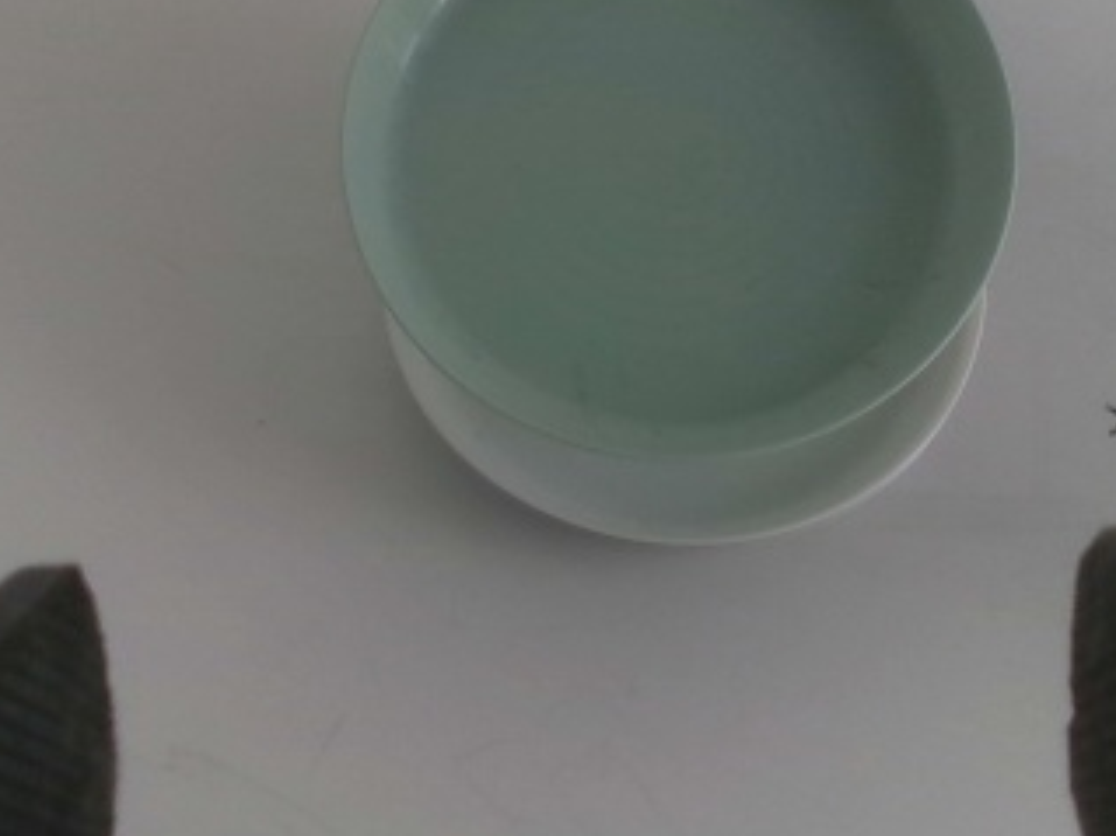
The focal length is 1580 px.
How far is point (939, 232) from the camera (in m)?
0.417
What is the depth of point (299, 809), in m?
0.435
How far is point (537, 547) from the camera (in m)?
0.475
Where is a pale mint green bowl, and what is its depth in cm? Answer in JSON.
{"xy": [676, 162], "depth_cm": 44.4}
